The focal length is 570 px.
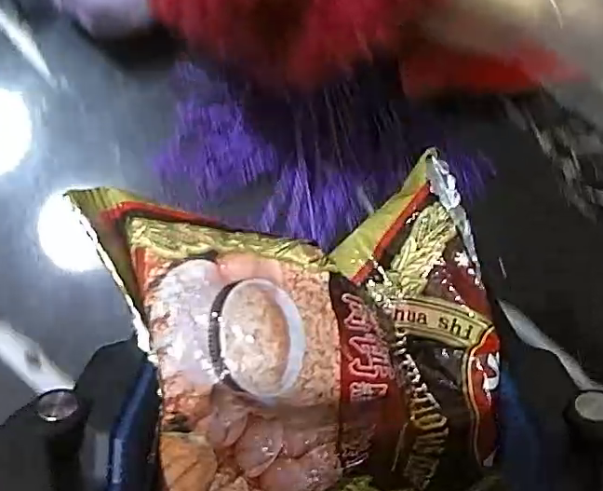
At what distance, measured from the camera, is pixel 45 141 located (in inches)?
5.21

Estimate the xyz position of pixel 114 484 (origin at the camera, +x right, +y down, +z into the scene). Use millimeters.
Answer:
(-26, 34, 73)

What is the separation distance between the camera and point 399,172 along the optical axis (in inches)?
5.60

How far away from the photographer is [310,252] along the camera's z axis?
95 millimetres

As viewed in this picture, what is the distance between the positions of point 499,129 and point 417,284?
7.2 cm

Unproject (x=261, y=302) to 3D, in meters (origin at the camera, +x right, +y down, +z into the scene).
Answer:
(-0.006, 0.009, 0.088)

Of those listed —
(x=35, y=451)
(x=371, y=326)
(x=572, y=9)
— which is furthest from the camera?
(x=572, y=9)

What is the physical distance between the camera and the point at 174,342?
3.34 inches

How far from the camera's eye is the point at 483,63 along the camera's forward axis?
0.125 meters

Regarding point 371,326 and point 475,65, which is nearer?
point 371,326

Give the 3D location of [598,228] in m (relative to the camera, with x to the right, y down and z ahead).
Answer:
(0.084, -0.002, 0.148)

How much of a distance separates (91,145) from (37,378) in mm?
59

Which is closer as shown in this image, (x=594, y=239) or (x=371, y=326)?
(x=371, y=326)

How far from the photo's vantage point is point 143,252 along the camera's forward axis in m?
0.090

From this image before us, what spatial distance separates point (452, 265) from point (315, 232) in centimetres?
4.6

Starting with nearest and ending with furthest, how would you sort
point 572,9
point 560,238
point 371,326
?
point 371,326, point 572,9, point 560,238

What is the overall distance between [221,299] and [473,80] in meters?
0.083

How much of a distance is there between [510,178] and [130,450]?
0.380 feet

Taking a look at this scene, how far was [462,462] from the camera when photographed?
0.093m

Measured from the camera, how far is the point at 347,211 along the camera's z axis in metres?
0.139

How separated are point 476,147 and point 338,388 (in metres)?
0.087

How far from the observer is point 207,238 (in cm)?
9.4

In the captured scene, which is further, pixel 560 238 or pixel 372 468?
pixel 560 238
